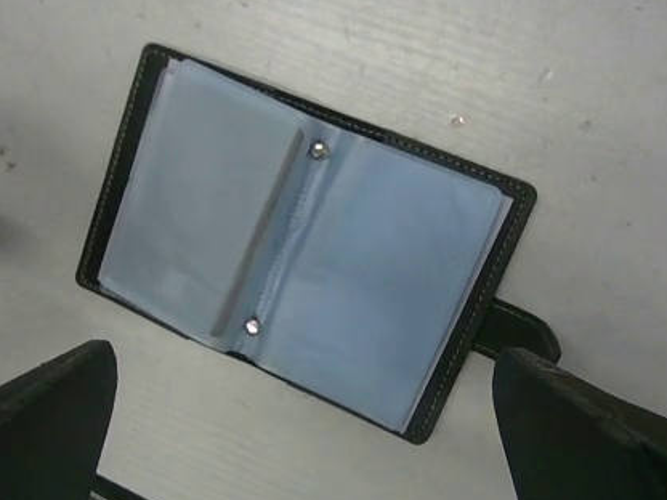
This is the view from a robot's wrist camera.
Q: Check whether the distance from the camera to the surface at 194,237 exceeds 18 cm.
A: yes
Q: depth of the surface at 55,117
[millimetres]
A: 260 mm
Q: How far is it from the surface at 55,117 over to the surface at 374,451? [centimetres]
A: 18.8 cm
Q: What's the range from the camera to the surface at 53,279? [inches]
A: 10.5 in
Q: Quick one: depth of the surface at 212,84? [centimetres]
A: 23.4 cm
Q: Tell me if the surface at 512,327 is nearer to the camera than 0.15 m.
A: no
